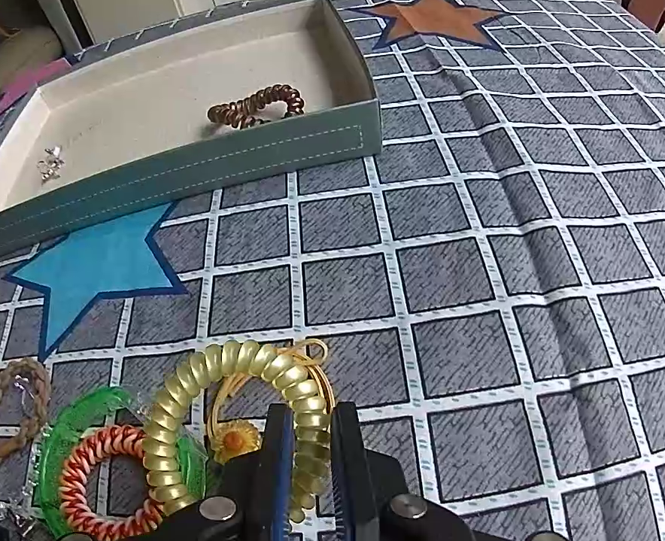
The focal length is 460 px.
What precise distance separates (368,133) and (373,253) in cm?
7.2

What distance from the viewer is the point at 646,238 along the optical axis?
195 mm

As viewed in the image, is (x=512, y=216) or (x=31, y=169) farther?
(x=31, y=169)

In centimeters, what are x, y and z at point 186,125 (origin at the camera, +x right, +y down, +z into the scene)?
(-10.1, -10.3, 30.3)

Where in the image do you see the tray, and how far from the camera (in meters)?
(200, 169), 0.241 meters

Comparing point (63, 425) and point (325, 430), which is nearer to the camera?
point (325, 430)

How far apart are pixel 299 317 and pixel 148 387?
0.240ft

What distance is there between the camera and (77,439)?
16.5cm

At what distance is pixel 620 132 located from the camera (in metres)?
0.246

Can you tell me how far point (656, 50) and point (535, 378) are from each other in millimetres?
360

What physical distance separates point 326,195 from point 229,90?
0.149m

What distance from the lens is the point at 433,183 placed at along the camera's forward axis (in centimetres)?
23.4

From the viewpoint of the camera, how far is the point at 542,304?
18.3 cm

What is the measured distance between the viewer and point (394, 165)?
0.809ft

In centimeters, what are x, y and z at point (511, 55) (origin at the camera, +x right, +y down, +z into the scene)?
(13.9, -16.8, 31.3)

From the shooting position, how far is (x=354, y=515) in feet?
0.228

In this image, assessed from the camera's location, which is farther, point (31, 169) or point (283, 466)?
point (31, 169)

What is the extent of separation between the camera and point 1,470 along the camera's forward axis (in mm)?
164

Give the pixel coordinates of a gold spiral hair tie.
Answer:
(238,391)
